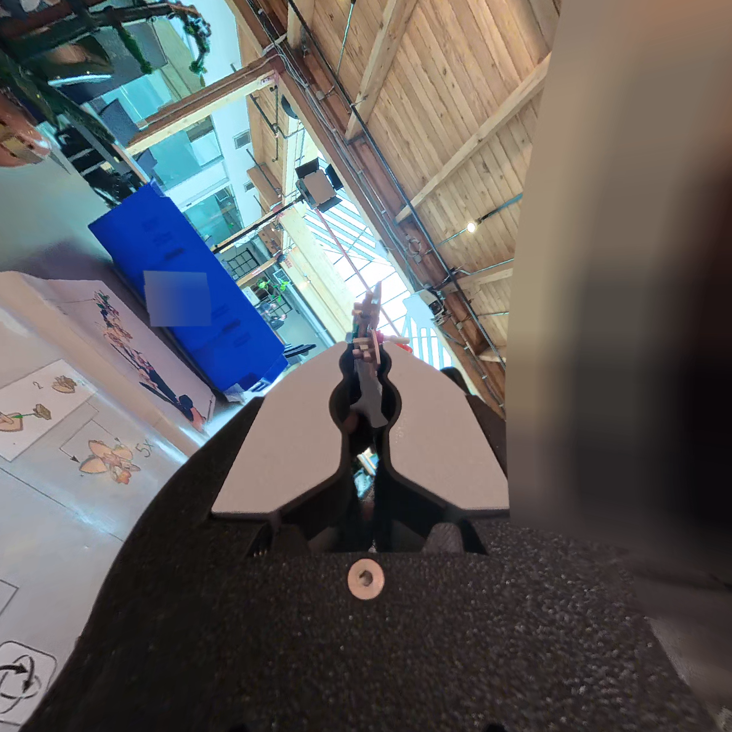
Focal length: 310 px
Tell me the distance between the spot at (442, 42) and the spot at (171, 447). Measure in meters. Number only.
3.90
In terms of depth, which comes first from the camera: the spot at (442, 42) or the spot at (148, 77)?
spot at (442, 42)
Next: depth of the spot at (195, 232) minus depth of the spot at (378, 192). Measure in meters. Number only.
-3.89
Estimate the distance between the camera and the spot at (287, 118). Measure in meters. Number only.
4.64
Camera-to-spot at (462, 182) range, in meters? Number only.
3.42
